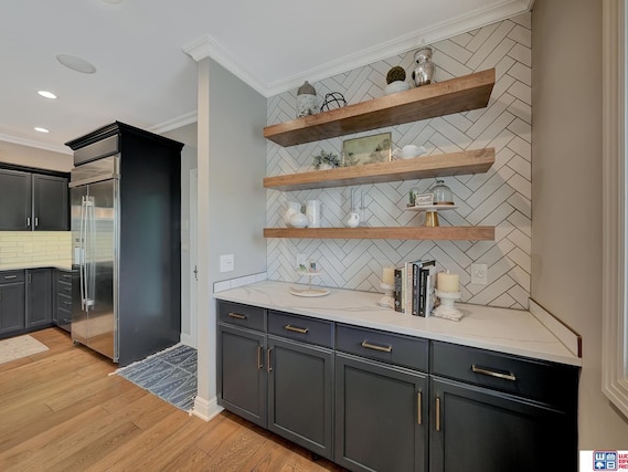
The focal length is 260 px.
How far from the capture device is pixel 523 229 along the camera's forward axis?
157cm

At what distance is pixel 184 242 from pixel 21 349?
223cm

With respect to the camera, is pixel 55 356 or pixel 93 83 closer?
pixel 93 83

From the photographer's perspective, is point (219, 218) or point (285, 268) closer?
point (219, 218)

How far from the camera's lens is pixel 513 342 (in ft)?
3.63

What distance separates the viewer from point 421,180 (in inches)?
72.9

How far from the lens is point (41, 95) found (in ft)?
8.29

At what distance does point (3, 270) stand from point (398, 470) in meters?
4.80

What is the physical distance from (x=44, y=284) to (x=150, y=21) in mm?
3922

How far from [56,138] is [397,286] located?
514cm

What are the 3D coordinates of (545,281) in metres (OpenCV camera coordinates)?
(1.16, 0.23, 1.31)

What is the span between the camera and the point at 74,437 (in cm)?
170

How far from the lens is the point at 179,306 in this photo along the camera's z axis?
3.14 meters

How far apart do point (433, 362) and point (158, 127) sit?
12.8 feet

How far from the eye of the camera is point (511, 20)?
1.61 m

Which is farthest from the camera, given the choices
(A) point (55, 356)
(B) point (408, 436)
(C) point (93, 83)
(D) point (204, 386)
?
(A) point (55, 356)

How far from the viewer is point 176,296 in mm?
3094

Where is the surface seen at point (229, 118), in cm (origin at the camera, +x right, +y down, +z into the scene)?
(-70, -96, 209)

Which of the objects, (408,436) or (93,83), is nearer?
(408,436)

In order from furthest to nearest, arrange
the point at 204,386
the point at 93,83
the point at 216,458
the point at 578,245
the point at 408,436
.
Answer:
the point at 93,83 → the point at 204,386 → the point at 216,458 → the point at 408,436 → the point at 578,245

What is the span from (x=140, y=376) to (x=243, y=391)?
1384 mm

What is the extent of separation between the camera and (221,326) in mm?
1909

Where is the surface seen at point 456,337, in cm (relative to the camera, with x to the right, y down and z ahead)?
(64, 46, 116)
